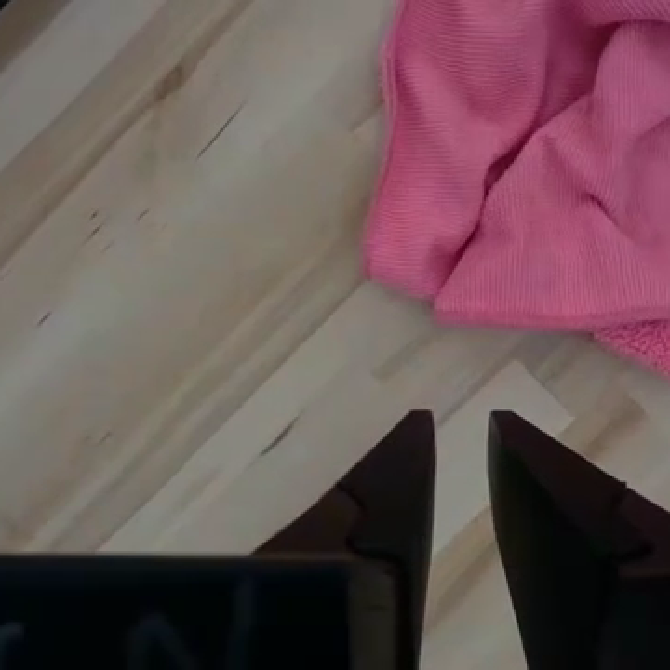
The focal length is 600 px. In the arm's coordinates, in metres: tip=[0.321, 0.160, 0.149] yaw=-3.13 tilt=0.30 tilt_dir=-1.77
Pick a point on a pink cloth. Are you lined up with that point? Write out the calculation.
Pink cloth: pixel (603, 205)
Spot straight below the gripper: (412, 363)
Error right in the picture ≈ 0.076 m
Error up in the picture ≈ 0.065 m
Picture right, in the arm's axes = (cos(yaw), sin(yaw)) = (cos(-3.13), sin(-3.13)) = (-1.000, -0.012)
Picture up, in the arm's axes = (-sin(yaw), cos(yaw)) = (0.012, -1.000)
Move = error right × picture right + error up × picture up = 0.076 × (-1.000, -0.012) + 0.065 × (0.012, -1.000) = (-0.075, -0.066) m
Target = tip + move = (0.321, 0.160) + (-0.075, -0.066) = (0.246, 0.094) m
Length of the move = √((-0.075)² + (-0.066)²) = 0.100 m
Lined up (within 0.02 m)? 0.100 ≥ 0.02, so no
